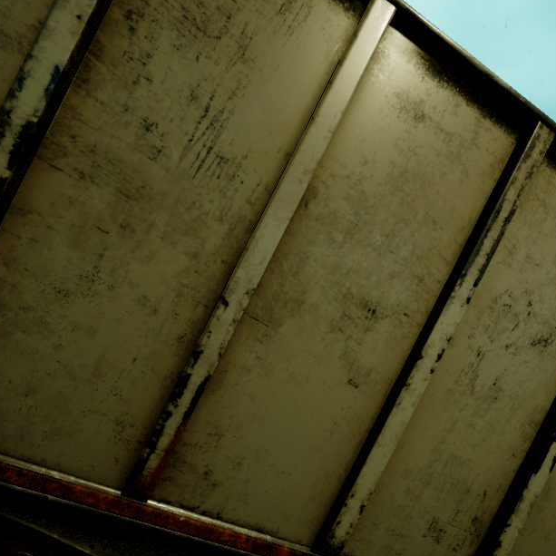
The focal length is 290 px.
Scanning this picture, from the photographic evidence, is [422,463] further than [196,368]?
Yes

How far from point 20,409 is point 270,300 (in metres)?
1.31

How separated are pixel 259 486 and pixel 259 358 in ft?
2.46

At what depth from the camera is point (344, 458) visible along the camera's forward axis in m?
1.71

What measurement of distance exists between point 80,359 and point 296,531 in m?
1.57

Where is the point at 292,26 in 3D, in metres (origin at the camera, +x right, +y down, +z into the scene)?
(0.07, -1.25, 1.46)

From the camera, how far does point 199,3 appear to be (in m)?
1.38

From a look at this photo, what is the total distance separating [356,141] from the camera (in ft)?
5.14

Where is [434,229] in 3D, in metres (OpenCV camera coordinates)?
(0.91, -0.28, 1.69)

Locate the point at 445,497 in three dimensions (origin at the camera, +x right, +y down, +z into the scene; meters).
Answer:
(1.09, 1.43, 1.86)

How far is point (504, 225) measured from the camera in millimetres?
1674

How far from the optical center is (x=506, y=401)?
1877 millimetres

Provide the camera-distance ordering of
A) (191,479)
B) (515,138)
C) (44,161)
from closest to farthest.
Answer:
(44,161), (191,479), (515,138)

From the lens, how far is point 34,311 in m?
1.37

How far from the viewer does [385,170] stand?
1.61 meters

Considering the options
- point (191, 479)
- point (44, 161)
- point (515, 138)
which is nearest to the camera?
point (44, 161)

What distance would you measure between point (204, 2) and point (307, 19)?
1.65ft

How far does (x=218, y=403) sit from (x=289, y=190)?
1.17 m

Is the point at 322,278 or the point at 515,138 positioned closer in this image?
the point at 322,278

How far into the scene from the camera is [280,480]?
1.65m

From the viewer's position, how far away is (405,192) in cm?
164

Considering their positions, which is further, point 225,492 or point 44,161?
point 225,492

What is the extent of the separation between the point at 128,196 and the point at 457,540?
2913 millimetres
